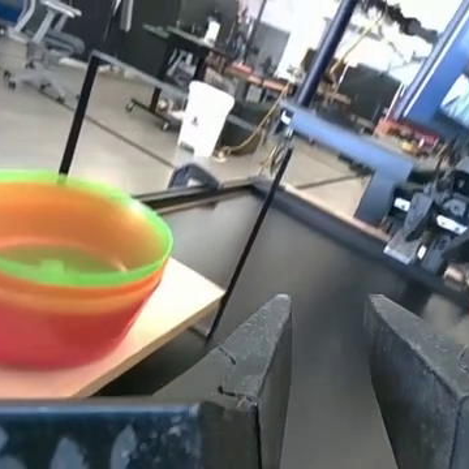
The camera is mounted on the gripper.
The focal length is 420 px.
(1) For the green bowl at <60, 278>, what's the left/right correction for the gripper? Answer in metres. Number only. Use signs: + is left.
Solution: +0.114
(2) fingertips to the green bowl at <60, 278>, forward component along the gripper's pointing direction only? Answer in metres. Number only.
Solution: 0.074
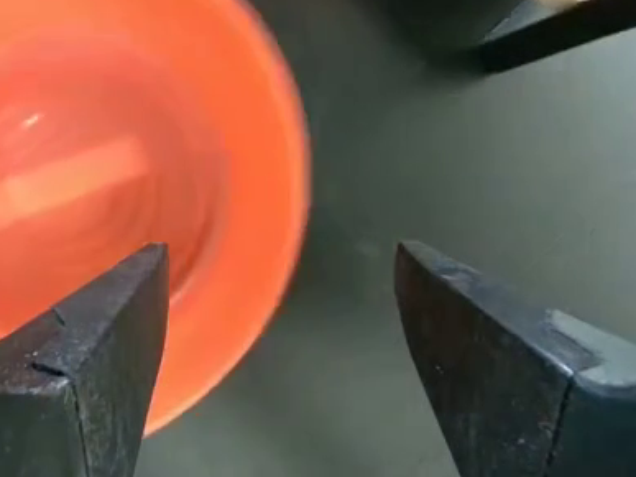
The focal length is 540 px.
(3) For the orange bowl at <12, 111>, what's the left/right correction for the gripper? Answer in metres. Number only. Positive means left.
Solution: +0.076
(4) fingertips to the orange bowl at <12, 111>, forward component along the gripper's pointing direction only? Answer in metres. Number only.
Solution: 0.052
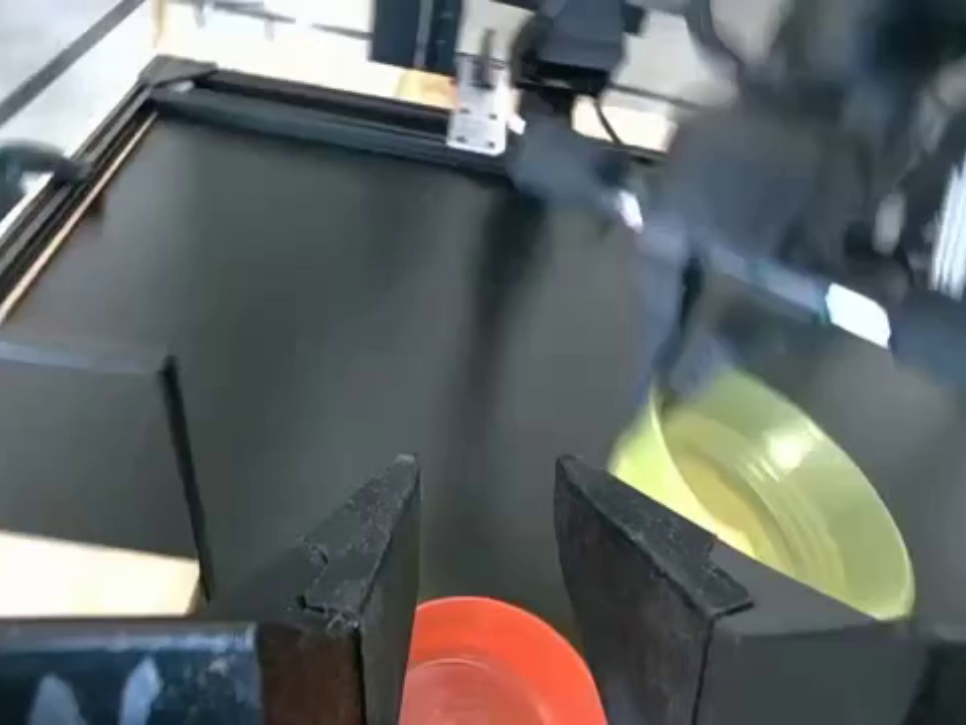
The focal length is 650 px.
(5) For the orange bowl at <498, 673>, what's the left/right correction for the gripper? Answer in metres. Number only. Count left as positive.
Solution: -0.023
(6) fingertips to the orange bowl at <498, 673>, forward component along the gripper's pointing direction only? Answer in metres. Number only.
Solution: 0.154
